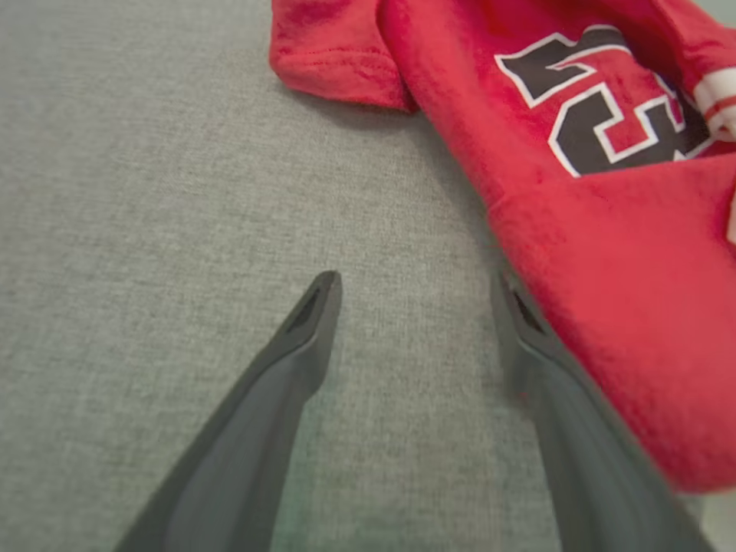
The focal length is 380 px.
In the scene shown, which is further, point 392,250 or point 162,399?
point 392,250

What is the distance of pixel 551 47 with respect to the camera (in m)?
0.153

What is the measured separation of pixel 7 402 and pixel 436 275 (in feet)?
0.400

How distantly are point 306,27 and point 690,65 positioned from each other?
148 mm

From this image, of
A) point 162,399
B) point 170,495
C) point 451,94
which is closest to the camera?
point 170,495

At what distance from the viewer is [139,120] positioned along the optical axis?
0.504ft

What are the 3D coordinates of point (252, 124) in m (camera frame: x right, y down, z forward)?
(-0.047, -0.063, 0.156)

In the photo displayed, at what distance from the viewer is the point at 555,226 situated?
3.99 inches

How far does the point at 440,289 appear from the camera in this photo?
0.121 metres

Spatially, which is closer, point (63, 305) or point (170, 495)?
point (170, 495)

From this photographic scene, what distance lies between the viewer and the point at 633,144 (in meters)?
0.127

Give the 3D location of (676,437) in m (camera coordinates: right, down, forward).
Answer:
(0.071, 0.038, 0.078)

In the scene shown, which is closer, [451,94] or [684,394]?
[684,394]

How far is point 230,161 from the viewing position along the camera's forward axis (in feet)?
0.474

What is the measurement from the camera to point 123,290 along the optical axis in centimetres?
11.6

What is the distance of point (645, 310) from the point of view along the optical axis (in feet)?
0.302

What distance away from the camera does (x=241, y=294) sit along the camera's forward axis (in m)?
0.117

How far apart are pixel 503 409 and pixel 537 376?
3.4cm

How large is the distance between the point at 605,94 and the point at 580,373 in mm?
121

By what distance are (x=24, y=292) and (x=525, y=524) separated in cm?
15.3

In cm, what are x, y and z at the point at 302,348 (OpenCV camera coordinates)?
(-1.3, 1.5, 7.9)

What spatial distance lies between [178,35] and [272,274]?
0.156 m

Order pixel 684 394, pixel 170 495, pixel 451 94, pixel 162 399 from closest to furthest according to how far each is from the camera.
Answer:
pixel 170 495
pixel 684 394
pixel 162 399
pixel 451 94
